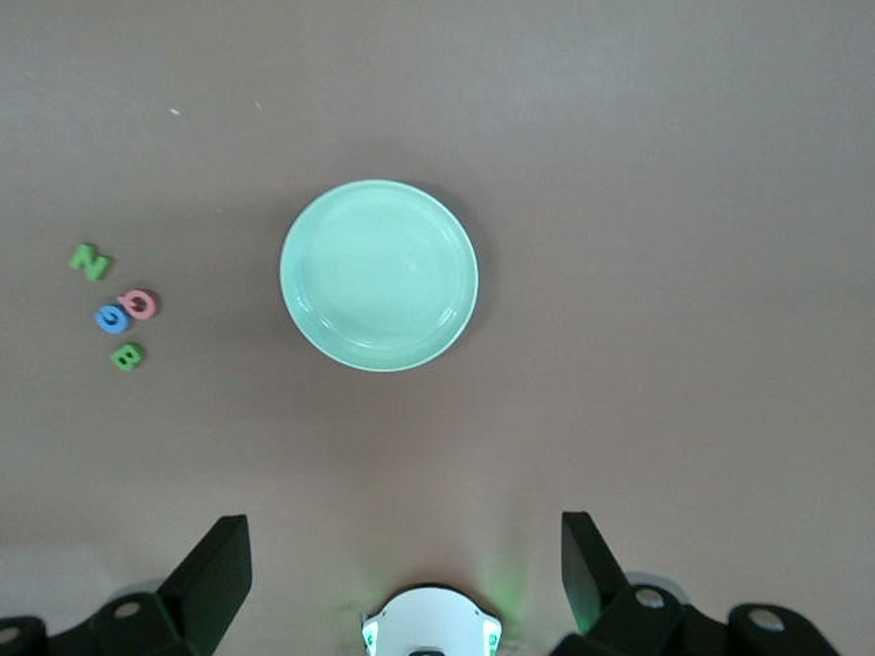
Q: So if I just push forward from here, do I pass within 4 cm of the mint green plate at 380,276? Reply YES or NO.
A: NO
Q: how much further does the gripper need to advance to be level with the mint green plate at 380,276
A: 0.398 m
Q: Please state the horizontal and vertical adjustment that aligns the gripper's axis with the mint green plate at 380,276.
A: left by 0.048 m, then up by 0.070 m
